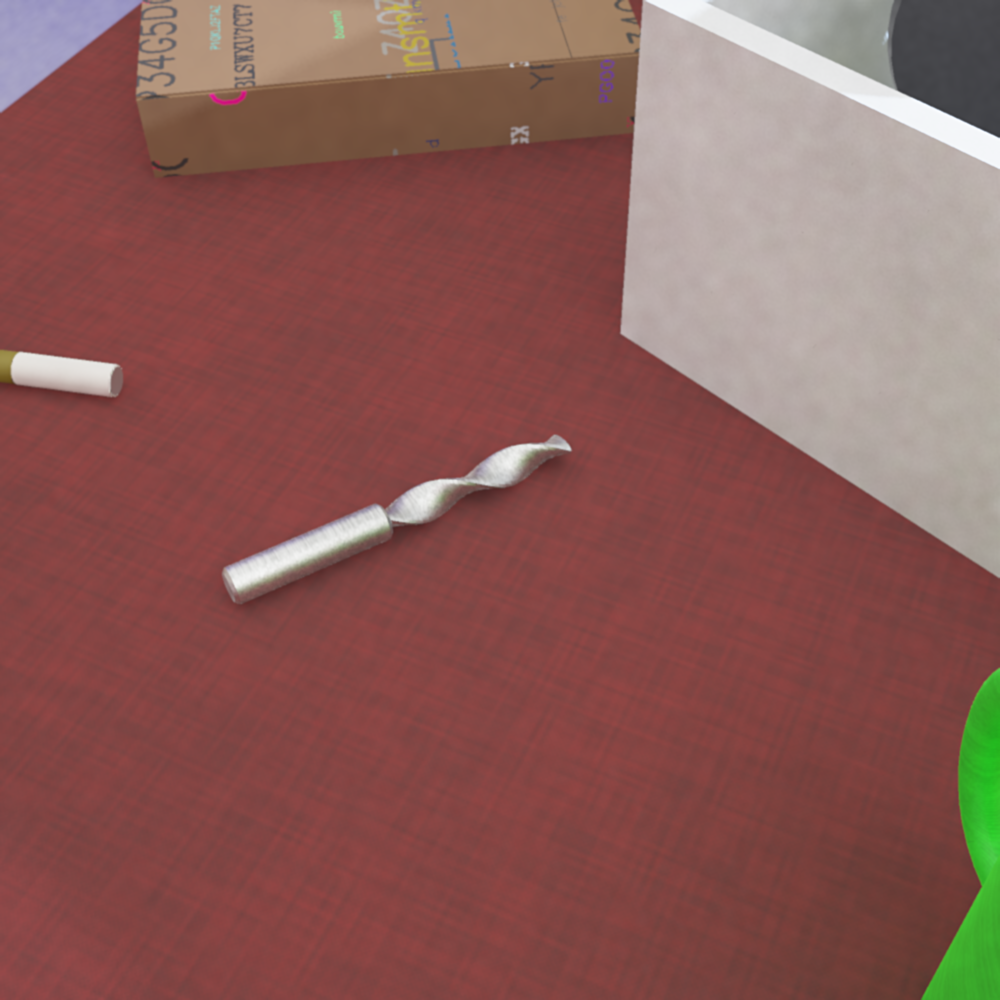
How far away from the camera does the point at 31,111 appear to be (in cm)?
55.8

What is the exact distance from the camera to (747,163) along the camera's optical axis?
1.234 feet

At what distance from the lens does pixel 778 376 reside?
0.414m

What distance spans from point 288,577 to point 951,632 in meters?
0.185

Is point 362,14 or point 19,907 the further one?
point 362,14

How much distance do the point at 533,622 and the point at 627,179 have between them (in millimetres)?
213

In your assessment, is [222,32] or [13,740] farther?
[222,32]

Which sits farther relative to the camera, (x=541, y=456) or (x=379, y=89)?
(x=379, y=89)

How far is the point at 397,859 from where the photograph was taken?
0.333m

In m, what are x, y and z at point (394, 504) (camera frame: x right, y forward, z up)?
(-0.031, 0.402, -0.001)

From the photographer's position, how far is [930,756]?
35.0cm

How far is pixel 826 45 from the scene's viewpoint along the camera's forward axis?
1.421ft

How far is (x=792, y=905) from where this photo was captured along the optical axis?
0.324 m

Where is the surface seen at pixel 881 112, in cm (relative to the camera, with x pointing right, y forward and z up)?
(9.3, 33.4, 9.5)

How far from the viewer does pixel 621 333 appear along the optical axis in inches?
18.16

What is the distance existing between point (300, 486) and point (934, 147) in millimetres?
204

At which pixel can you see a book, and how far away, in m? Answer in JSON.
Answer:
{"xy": [377, 78], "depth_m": 0.509}

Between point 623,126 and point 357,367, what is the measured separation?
16.6cm
